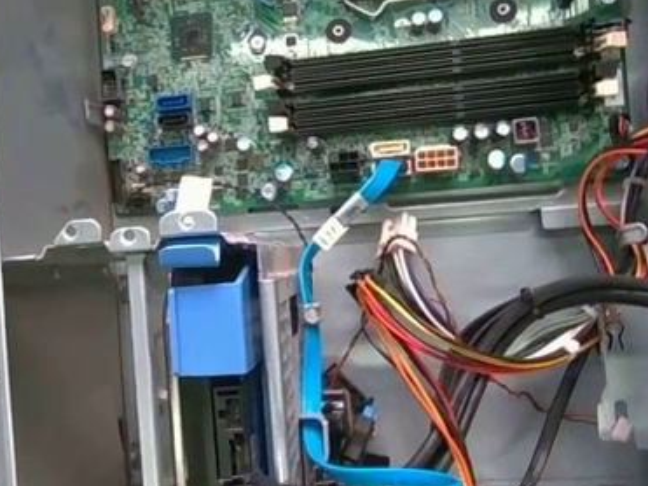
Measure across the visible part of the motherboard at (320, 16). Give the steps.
Real span ≈ 25.1 cm
Endpoints: (100, 19), (624, 12)
Span in pixels = √((624 − 100)² + (19 − 12)²) = 524 px
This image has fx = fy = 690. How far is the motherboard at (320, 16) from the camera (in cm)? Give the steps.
Distance = focal length × real span ÷ span in pixels = 690 × 25.1 ÷ 524 = 33.1 cm
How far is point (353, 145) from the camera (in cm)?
33.6
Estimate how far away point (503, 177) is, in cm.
32.2
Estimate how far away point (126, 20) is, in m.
0.361
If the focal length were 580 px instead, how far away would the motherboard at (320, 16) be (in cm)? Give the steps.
Distance = focal length × real span ÷ span in pixels = 580 × 25.1 ÷ 524 = 27.8 cm
